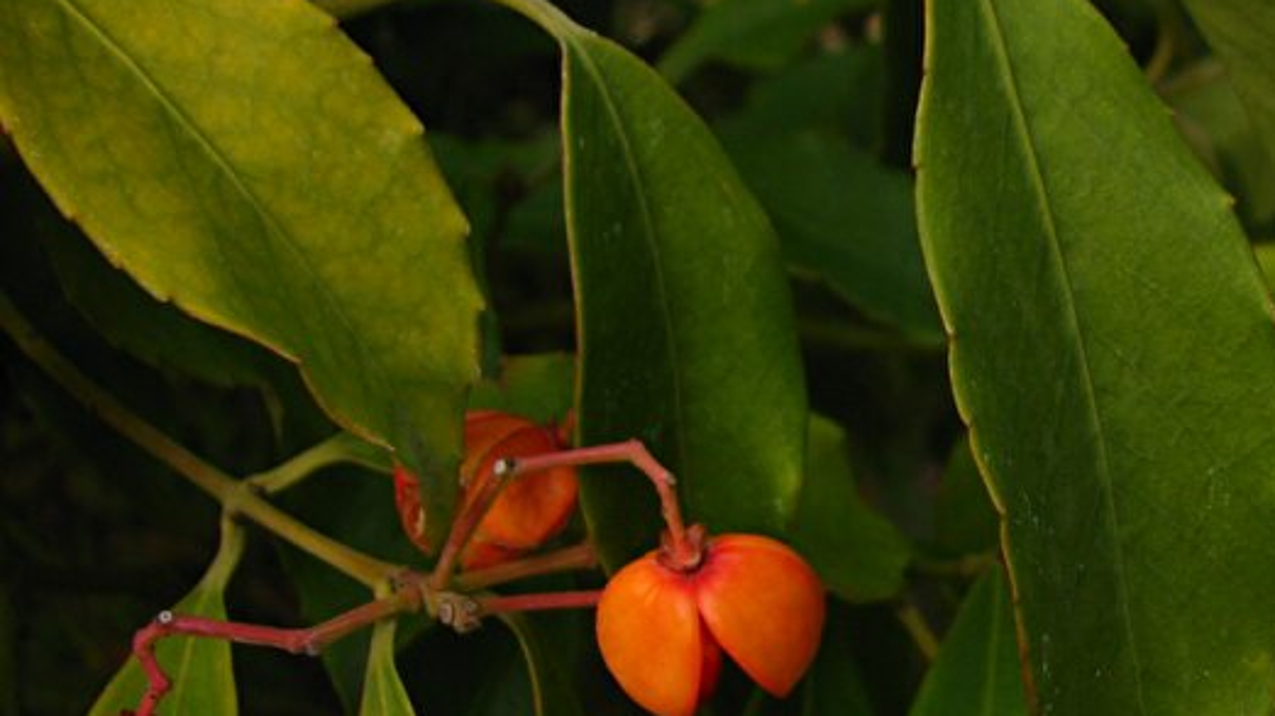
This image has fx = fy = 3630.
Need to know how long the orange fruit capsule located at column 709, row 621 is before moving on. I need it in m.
0.016 m
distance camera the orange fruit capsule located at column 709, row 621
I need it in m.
0.253 m
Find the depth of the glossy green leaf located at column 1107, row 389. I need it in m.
0.253 m
